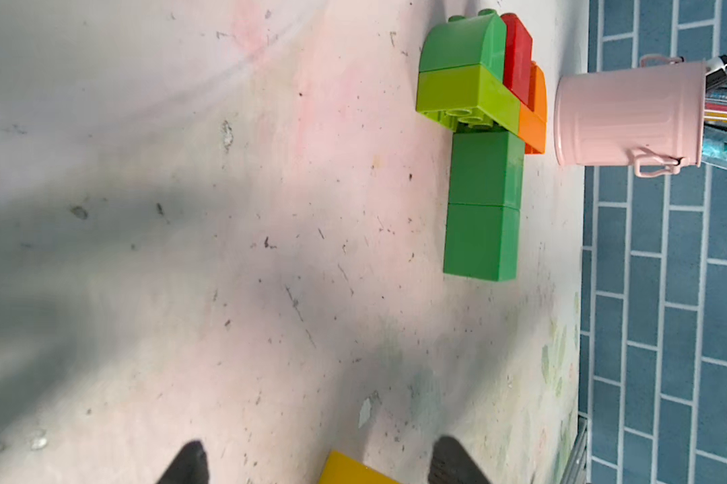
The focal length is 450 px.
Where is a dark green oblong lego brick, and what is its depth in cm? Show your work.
Pixel: (467, 40)
Opposite edges: (426, 39), (505, 46)
Span in pixels = √((505 − 426)² + (46 − 39)²) = 79 px
Physical span ≈ 4.0 cm
Depth = focal length × physical span ÷ span in pixels = 450 × 4.0 ÷ 79 = 22.8 cm
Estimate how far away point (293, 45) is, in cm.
15.9
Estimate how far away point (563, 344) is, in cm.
55.8
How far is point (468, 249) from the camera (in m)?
0.256
